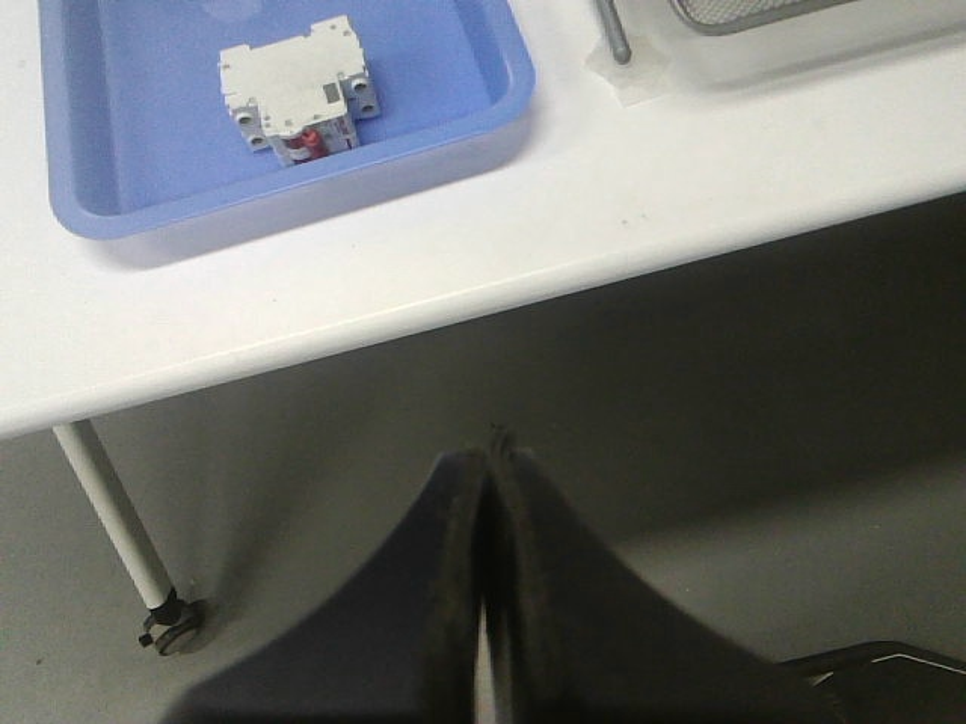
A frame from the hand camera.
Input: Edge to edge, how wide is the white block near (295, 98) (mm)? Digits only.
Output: 74
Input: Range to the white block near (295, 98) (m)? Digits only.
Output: 0.382
